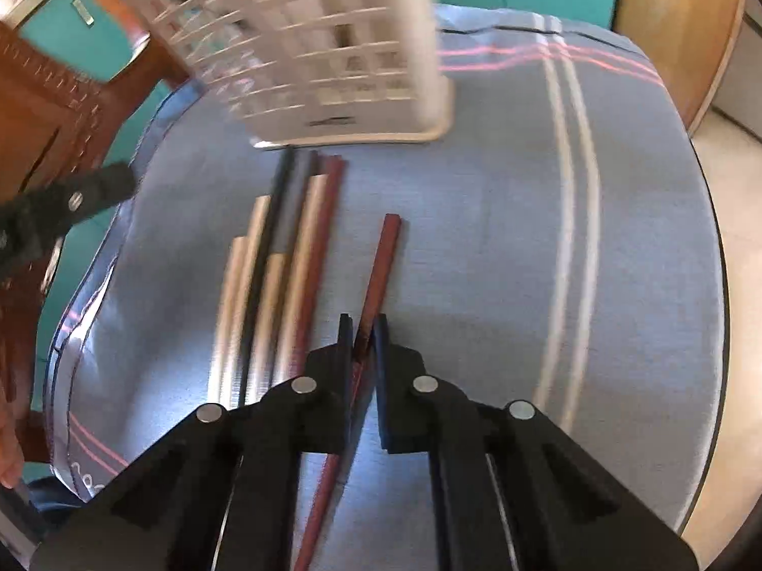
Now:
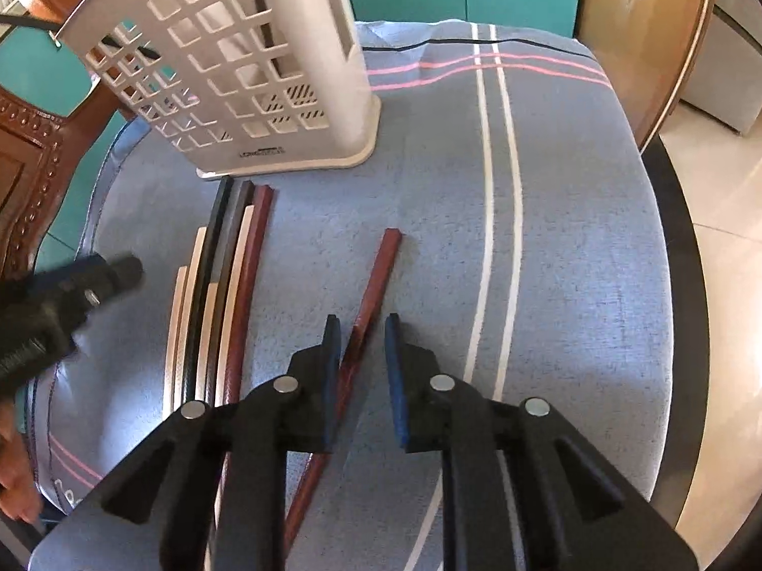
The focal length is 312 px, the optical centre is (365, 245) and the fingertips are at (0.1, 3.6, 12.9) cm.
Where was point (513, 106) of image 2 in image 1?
[585, 97]
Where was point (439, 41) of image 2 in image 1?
[504, 27]
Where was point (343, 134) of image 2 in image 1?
[426, 107]
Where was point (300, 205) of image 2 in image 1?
[374, 178]
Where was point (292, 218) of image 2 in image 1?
[366, 191]
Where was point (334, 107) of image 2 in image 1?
[421, 78]
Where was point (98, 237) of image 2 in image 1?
[138, 207]
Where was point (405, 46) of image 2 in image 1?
[471, 30]
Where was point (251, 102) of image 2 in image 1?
[330, 66]
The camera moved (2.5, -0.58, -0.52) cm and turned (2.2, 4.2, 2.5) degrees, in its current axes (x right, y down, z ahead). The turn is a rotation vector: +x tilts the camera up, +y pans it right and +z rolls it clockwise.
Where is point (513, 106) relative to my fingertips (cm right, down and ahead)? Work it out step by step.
Same point in image 1: (585, 97)
Lens distortion: too large to triangulate
Depth by eye ≈ 13.7 cm
Right of the camera ≈ 7.7 cm
Down from the camera ≈ -7.2 cm
Offset = (right, down, depth) - fingertips = (7.7, -7.2, 13.7) - (0.1, 3.6, 12.9) = (7.6, -10.8, 0.8) cm
Is that point where the fingertips would close? no
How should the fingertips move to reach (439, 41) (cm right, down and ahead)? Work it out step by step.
Same point in image 1: (504, 27)
Lens distortion: too large to triangulate
Depth by eye ≈ 16.9 cm
Right of the camera ≈ 4.9 cm
Down from the camera ≈ -13.5 cm
Offset = (right, down, depth) - fingertips = (4.9, -13.5, 16.9) - (0.1, 3.6, 12.9) = (4.8, -17.1, 4.0) cm
Is that point where the fingertips would close? no
